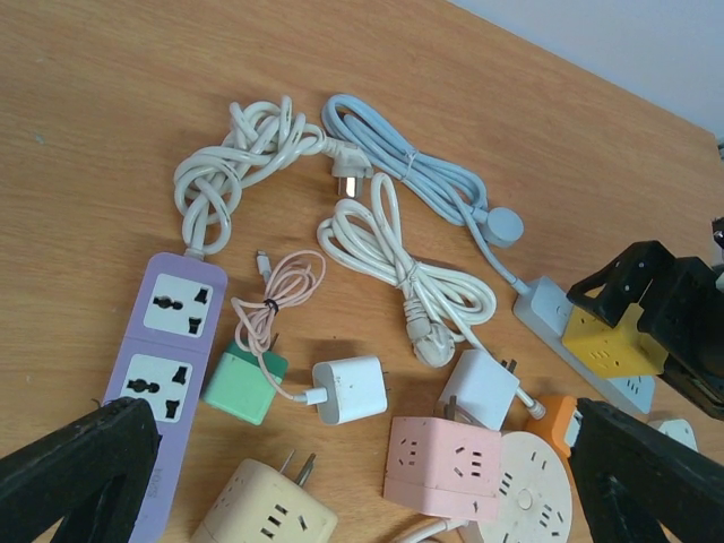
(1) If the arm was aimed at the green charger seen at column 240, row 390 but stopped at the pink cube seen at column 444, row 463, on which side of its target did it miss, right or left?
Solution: Right.
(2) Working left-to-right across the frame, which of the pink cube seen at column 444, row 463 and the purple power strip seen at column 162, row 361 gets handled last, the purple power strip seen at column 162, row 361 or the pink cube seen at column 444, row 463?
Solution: The pink cube.
